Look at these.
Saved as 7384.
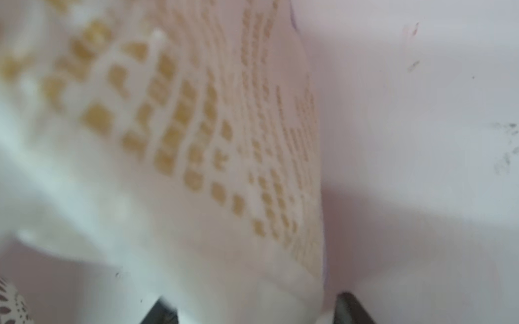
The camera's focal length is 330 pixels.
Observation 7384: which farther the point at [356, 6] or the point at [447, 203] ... point at [356, 6]
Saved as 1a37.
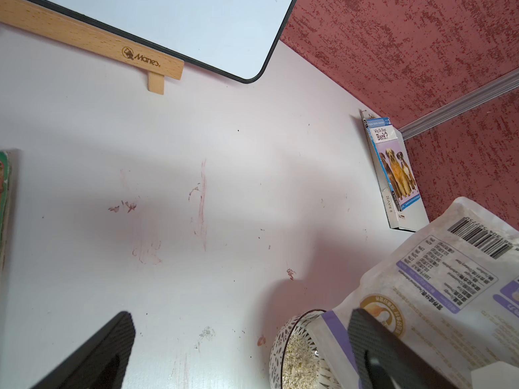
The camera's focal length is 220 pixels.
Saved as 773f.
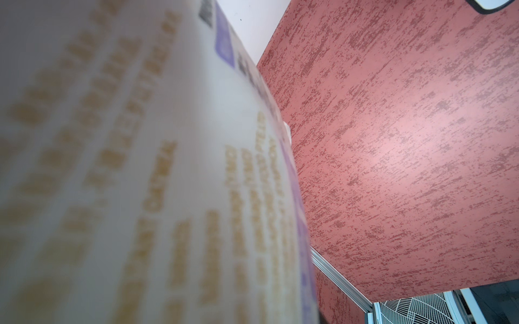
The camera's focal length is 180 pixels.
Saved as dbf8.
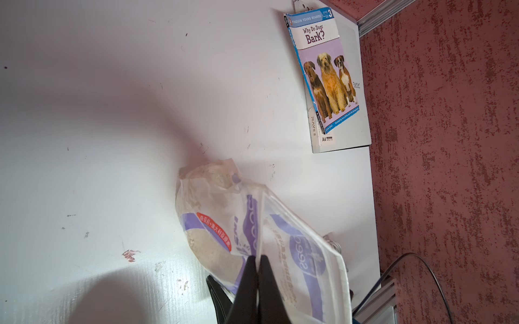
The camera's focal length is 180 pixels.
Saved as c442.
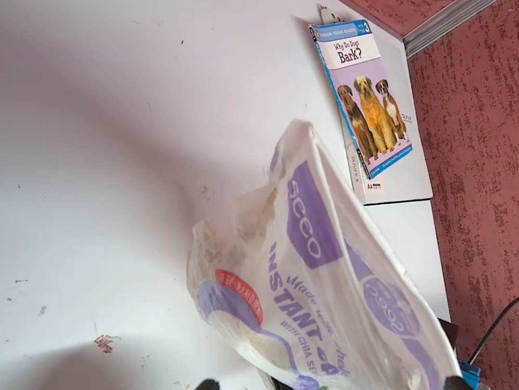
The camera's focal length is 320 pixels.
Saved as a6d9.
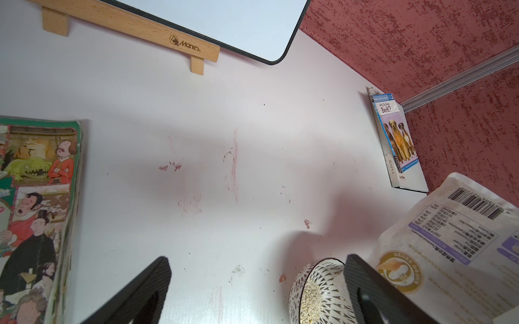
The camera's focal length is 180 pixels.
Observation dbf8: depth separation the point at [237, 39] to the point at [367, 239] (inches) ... 6.6
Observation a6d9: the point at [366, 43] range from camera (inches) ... 21.9
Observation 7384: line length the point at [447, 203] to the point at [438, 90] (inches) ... 2.4
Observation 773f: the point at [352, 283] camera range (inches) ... 31.2
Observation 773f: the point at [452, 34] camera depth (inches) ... 15.0
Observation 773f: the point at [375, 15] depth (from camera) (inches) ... 16.6
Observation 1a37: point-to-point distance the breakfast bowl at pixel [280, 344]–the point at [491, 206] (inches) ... 29.6
